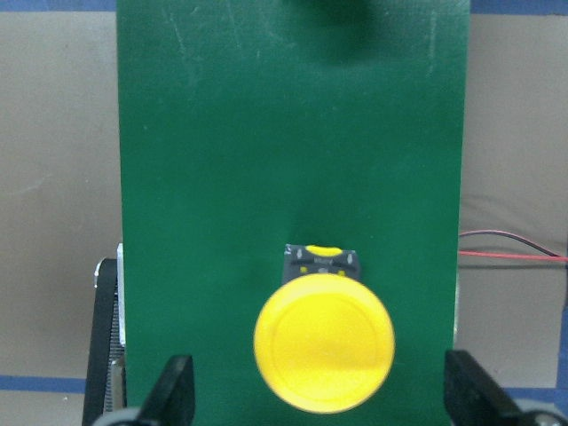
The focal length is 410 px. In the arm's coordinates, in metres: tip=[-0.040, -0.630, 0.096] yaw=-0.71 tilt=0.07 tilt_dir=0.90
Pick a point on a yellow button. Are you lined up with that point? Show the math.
Yellow button: at (325, 344)
Going straight down, the gripper lands at: (316, 361)
Error right in the image ≈ 0.002 m
Error up in the image ≈ 0.014 m
Image right, in the arm's axes = (cos(yaw), sin(yaw)) = (cos(-0.71), sin(-0.71)) = (0.758, -0.652)
Image up, in the arm's axes = (-sin(yaw), cos(yaw)) = (0.652, 0.758)
Move = error right · image right + error up · image up = 0.002 · (0.758, -0.652) + 0.014 · (0.652, 0.758) = (0.011, 0.009) m
New position = tip + move = (-0.040, -0.630) + (0.011, 0.009) = (-0.029, -0.621) m
Distance to move = √(0.011² + 0.009²) = 0.014 m
Lined up (within 0.02 m)? 0.014 < 0.02, so yes
